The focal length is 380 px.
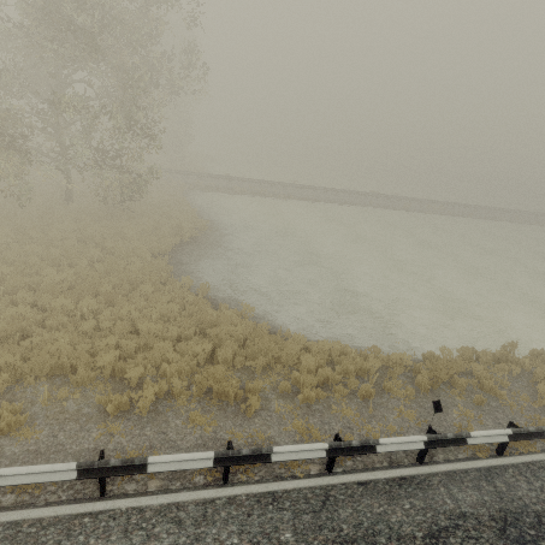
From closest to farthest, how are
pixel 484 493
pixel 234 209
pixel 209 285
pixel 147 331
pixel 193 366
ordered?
pixel 484 493
pixel 193 366
pixel 147 331
pixel 209 285
pixel 234 209

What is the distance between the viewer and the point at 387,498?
6.79 meters

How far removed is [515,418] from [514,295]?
43.3ft

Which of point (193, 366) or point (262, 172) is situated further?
point (262, 172)

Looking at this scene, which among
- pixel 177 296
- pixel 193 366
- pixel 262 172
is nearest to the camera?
pixel 193 366

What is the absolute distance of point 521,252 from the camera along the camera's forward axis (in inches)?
1277

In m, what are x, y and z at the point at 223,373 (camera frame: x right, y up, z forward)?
(-1.14, -2.31, 8.73)

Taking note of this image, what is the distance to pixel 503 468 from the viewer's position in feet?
26.1

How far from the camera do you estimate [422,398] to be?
10.0 m

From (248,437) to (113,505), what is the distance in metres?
2.80

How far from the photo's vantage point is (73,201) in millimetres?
22421

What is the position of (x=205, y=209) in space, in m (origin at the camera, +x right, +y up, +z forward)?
(-4.83, 4.43, 27.34)

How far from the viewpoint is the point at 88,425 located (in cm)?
747

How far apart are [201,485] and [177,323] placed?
5722 mm

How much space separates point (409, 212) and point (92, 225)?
31757 millimetres

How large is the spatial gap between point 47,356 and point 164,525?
4.80 metres

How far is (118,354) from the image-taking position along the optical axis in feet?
29.2

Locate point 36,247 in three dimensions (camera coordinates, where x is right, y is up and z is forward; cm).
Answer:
(-911, 96, 1462)

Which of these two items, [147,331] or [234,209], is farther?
[234,209]

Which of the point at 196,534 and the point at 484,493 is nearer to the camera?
the point at 196,534

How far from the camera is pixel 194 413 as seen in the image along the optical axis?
315 inches

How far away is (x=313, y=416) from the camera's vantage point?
8.73 m

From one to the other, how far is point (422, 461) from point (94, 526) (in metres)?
6.08
